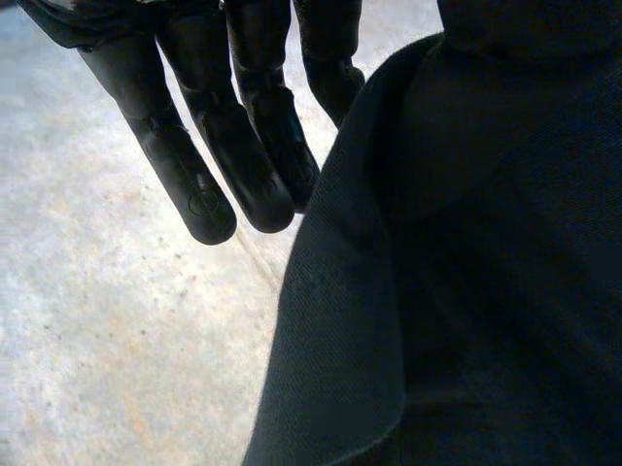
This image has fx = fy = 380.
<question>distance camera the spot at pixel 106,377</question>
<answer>approx. 0.69 meters</answer>
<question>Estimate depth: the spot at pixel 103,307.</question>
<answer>approx. 0.73 meters</answer>
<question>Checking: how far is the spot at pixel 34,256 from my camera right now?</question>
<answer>approx. 0.74 meters</answer>
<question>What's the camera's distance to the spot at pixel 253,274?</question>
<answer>approx. 0.81 meters</answer>
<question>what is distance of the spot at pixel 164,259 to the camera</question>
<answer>approx. 0.78 meters</answer>
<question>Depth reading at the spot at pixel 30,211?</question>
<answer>approx. 0.77 meters</answer>
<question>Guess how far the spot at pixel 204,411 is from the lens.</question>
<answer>approx. 0.70 meters</answer>
